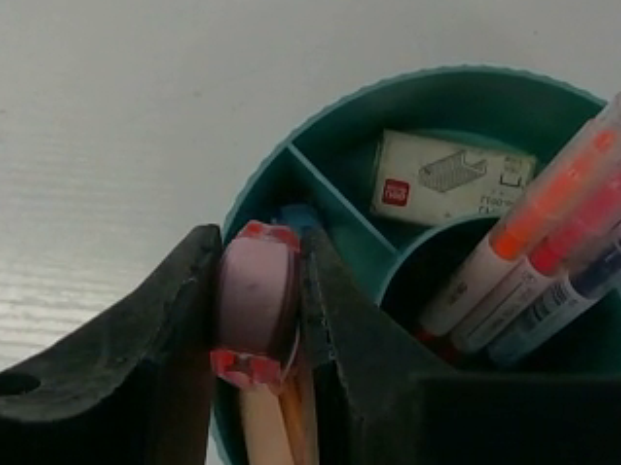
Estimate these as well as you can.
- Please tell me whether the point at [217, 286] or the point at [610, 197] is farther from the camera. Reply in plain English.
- Out of the point at [217, 286] and the point at [610, 197], the one further from the camera is the point at [610, 197].
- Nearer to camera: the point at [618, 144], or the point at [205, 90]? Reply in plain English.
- Comparing the point at [618, 144] and the point at [205, 90], the smaller distance from the camera belongs to the point at [618, 144].
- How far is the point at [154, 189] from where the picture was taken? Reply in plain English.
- The point at [154, 189] appears at a camera distance of 0.302 metres.
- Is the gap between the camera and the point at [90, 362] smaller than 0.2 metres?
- Yes.
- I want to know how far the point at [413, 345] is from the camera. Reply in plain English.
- The point at [413, 345] sits 0.093 metres from the camera.
